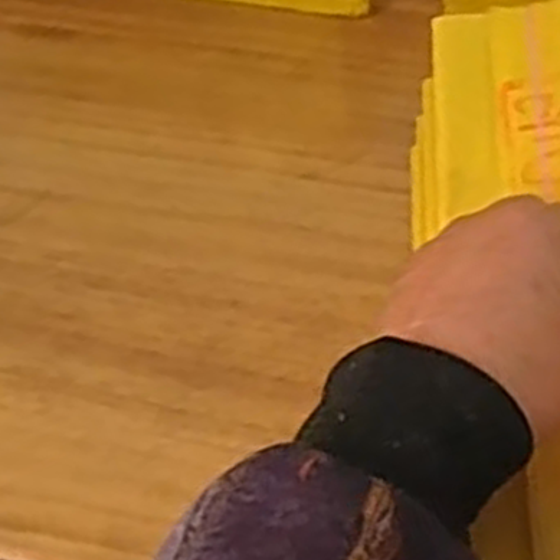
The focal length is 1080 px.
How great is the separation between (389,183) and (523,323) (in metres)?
0.249

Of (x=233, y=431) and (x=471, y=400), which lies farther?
(x=233, y=431)

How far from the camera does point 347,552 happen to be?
0.833 ft

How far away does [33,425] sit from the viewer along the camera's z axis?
19.13 inches

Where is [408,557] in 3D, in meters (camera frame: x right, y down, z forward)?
(0.031, 0.067, 0.266)

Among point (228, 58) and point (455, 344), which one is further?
point (228, 58)

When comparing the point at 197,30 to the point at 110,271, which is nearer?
the point at 110,271

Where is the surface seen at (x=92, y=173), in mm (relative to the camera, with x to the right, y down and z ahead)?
(-98, -56, 572)

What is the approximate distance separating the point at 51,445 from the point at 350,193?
189 millimetres

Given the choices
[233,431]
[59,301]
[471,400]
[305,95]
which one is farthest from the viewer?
[305,95]

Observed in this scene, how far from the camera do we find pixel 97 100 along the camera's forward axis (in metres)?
0.601

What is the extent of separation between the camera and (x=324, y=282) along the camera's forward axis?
516 mm

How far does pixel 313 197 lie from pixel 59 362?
0.147 meters

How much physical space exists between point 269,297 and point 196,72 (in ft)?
0.535

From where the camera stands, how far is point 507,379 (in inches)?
11.76

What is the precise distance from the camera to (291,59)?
2.001ft

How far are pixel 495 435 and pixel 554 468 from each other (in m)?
0.060

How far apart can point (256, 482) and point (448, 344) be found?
0.067 metres

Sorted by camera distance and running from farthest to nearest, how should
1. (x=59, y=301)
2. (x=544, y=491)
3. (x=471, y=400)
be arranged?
(x=59, y=301) > (x=544, y=491) > (x=471, y=400)

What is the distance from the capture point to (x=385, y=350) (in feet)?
0.990

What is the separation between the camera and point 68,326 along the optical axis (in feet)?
1.688

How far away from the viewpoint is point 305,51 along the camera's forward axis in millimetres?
613

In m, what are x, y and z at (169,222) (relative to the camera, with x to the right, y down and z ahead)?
(-0.055, -0.029, 0.547)
